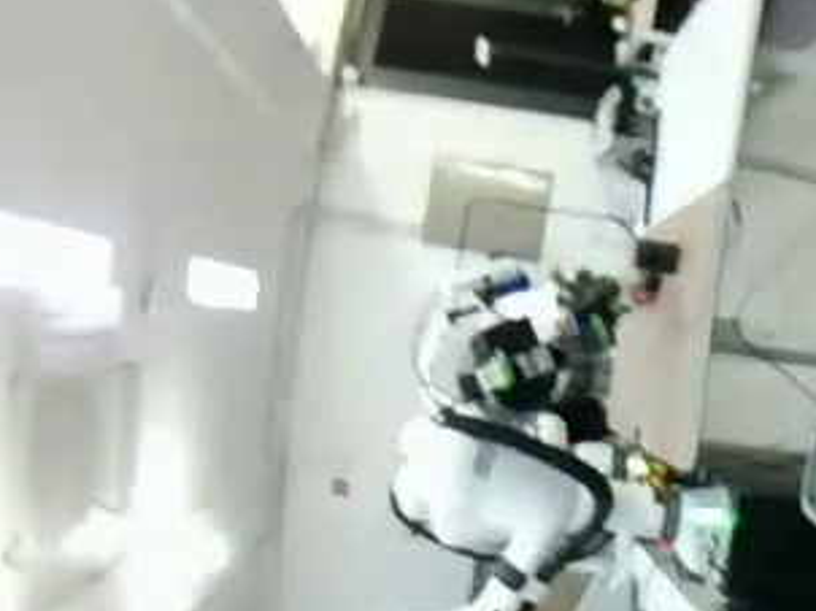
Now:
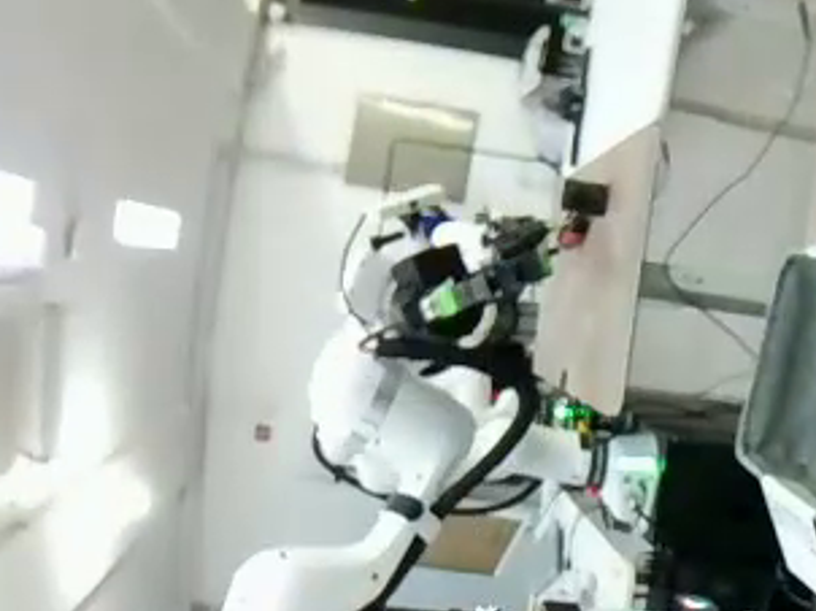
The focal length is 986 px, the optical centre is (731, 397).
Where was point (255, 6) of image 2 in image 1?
[328, 69]
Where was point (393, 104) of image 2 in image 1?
[468, 165]
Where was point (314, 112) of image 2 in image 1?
[391, 173]
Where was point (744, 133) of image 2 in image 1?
[811, 189]
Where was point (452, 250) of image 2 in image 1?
[523, 323]
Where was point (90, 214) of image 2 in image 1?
[166, 274]
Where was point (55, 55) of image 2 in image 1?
[130, 117]
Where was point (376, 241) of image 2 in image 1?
[452, 315]
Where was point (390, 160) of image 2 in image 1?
[466, 221]
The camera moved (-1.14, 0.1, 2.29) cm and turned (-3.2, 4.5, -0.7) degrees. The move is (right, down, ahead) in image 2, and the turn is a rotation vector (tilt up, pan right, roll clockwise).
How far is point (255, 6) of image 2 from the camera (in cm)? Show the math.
In image 1: (328, 69)
Lens distortion: too large to triangulate
Depth by eye ≈ 502.1 cm
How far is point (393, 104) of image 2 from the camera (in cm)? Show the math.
In image 1: (468, 165)
Lens distortion: too large to triangulate
Depth by eye ≈ 551.6 cm
